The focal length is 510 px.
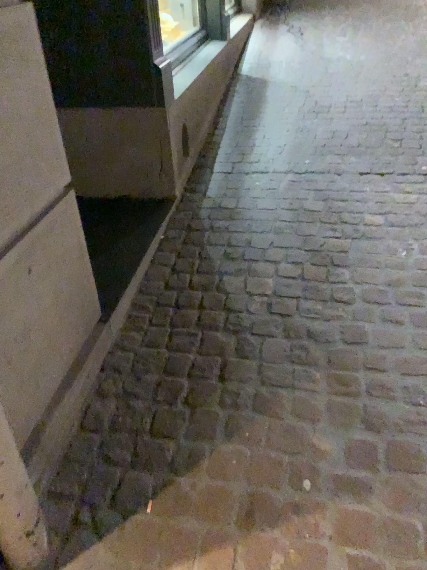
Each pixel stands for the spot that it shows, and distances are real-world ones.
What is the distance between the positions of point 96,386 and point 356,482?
0.82 meters

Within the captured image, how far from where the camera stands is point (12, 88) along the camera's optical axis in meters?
1.14

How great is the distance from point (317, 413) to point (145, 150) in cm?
154

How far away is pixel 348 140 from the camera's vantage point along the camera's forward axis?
3076 mm

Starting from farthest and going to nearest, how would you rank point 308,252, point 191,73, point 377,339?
point 191,73, point 308,252, point 377,339

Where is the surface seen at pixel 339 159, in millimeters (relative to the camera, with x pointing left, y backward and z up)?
(-715, -2876, 710)

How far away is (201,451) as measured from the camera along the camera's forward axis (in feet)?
4.62

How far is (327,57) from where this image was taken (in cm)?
459

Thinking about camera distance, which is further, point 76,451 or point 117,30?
point 117,30

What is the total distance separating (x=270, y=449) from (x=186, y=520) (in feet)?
0.97

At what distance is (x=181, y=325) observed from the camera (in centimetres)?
183

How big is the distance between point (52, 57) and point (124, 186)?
666 mm

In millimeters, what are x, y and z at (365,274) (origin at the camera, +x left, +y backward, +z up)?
(-602, -2011, 41)

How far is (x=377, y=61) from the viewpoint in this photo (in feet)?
14.4

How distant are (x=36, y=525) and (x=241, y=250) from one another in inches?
54.2

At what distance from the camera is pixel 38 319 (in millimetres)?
1309

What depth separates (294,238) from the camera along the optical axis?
226 cm

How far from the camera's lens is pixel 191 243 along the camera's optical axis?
7.52 feet

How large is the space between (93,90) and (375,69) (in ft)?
9.25

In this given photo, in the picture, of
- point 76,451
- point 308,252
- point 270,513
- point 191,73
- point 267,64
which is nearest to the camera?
point 270,513

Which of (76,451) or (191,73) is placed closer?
(76,451)

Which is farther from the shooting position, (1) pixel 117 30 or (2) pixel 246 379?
(1) pixel 117 30

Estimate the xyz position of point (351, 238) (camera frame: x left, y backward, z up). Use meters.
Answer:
(-0.60, -2.23, 0.20)
